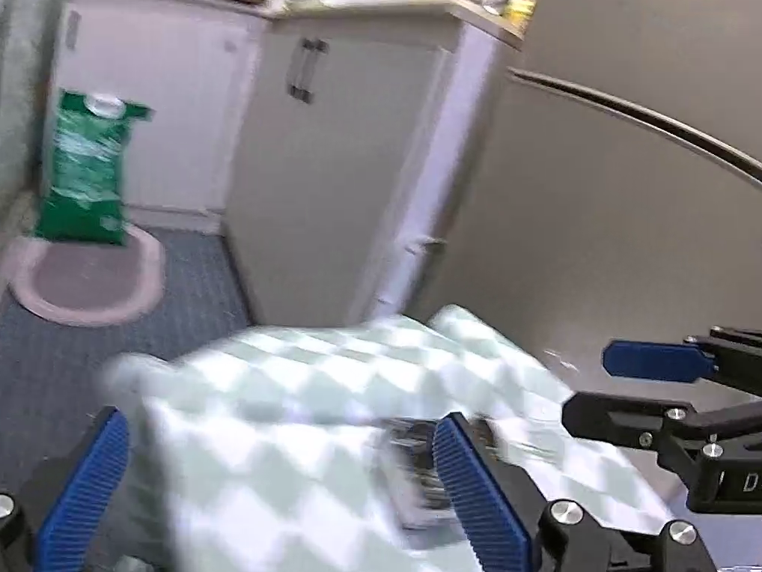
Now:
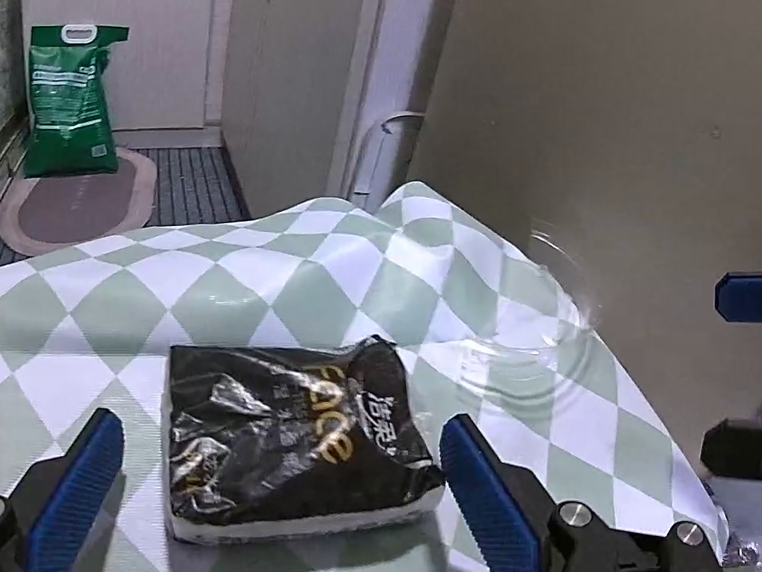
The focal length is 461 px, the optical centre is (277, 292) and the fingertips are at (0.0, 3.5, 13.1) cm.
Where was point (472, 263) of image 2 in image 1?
[515, 372]
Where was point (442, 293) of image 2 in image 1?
[499, 391]
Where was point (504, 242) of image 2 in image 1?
[531, 358]
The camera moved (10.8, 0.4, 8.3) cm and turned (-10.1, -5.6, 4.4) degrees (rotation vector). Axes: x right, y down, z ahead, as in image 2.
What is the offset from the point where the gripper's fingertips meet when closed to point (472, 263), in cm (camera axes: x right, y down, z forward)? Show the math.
Match in image 1: (515, 372)
Lens distortion: too large to triangulate
Estimated depth ≈ 19.7 cm
Right of the camera ≈ 8.9 cm
Down from the camera ≈ -1.3 cm
From the fingertips = (right, down, depth) - fingertips = (8.9, -1.3, 19.7) - (0.0, 3.5, 13.1) = (8.9, -4.8, 6.6) cm
Between the fingers? no
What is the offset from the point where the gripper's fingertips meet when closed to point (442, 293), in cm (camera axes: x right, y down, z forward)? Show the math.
Match in image 1: (499, 391)
Lens distortion: too large to triangulate
Estimated depth ≈ 18.4 cm
Right of the camera ≈ 6.9 cm
Down from the camera ≈ 0.0 cm
From the fingertips = (right, down, depth) - fingertips = (6.9, 0.0, 18.4) - (0.0, 3.5, 13.1) = (6.9, -3.5, 5.3) cm
Between the fingers? no
